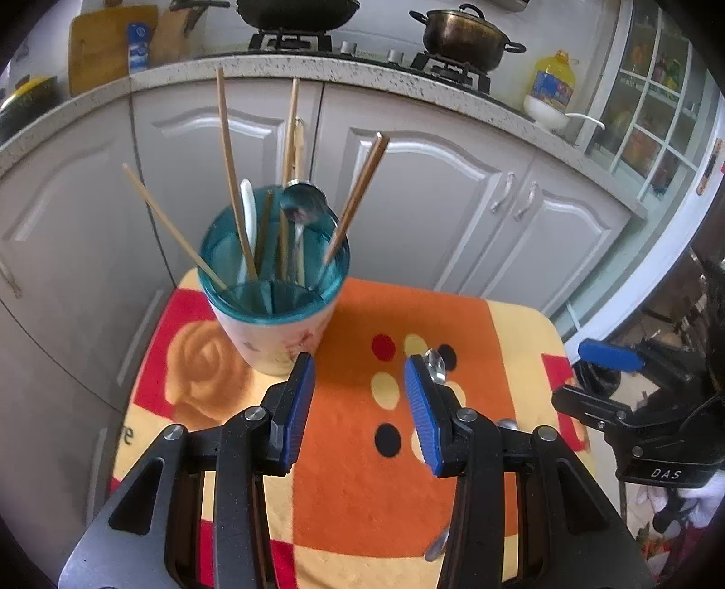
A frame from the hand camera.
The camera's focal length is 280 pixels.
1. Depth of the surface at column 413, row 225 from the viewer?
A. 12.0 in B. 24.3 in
B
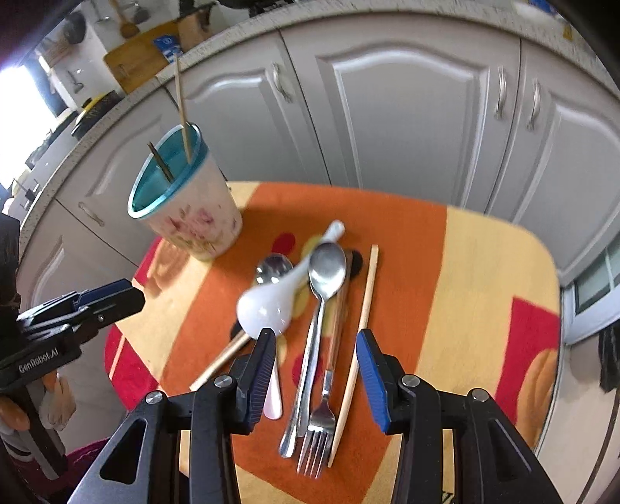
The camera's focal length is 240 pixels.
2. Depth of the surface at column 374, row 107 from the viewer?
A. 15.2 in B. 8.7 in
A
